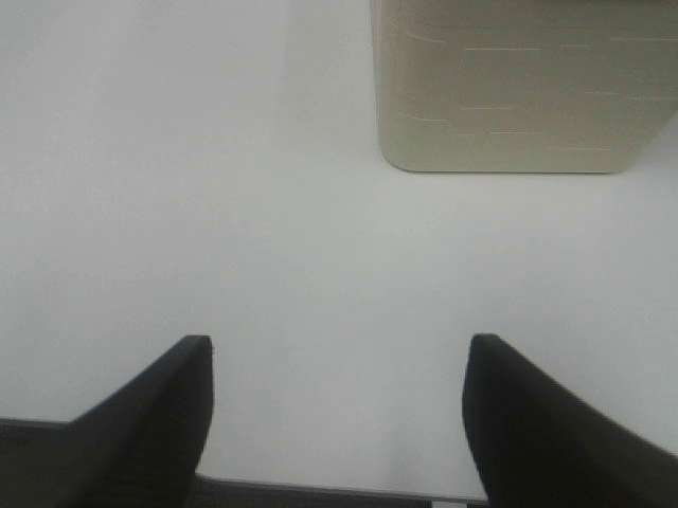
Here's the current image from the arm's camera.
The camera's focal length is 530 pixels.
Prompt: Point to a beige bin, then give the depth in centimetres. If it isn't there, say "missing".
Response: [525, 91], 34 cm

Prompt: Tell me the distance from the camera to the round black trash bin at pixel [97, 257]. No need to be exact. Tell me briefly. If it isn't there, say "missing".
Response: missing

